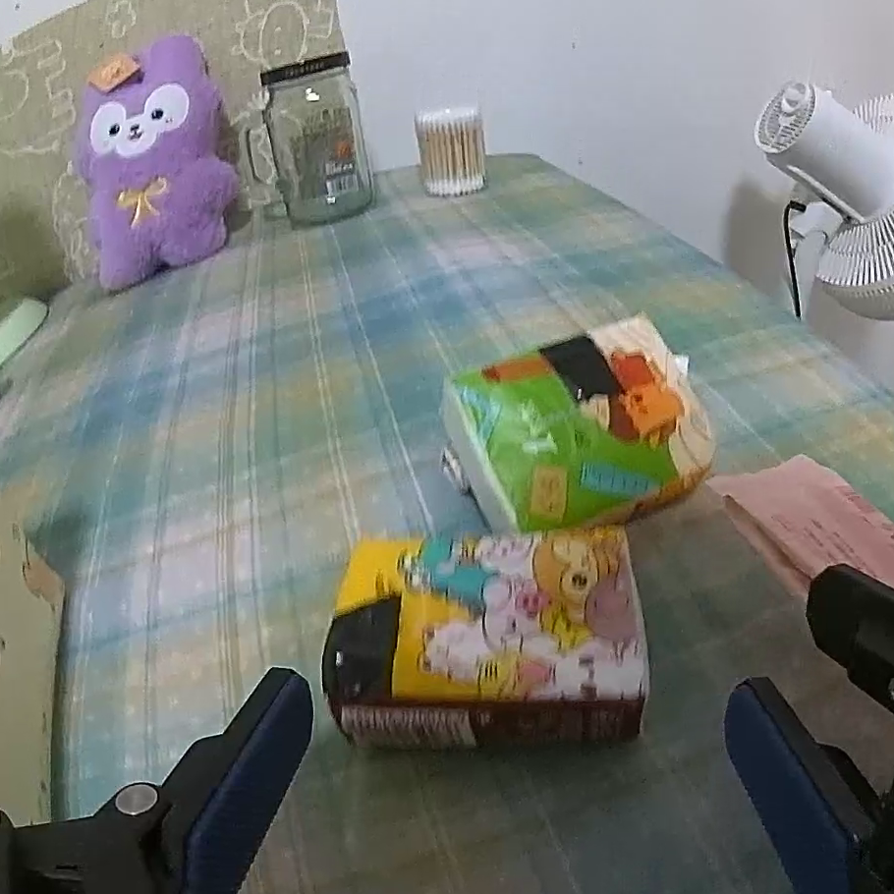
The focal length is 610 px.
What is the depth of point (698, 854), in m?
0.117
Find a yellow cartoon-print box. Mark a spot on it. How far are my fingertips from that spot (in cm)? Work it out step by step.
Where the fingertips would meet: pixel (512, 671), depth ≈ 13.1 cm
Yellow cartoon-print box: pixel (516, 636), depth ≈ 13.2 cm
Forward = object depth − fingertip depth = 13.2 − 13.1 = 0.1 cm
Right of the fingertips ≈ 0.1 cm
Down from the fingertips ≈ -0.8 cm
Total distance = √(forward² + right² + down²) = √(0.1² + 0.1² + (-0.8)²) = 0.8 cm
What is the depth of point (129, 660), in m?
0.162
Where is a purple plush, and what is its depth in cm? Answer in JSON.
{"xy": [155, 175], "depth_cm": 36.0}
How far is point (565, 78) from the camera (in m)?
0.502
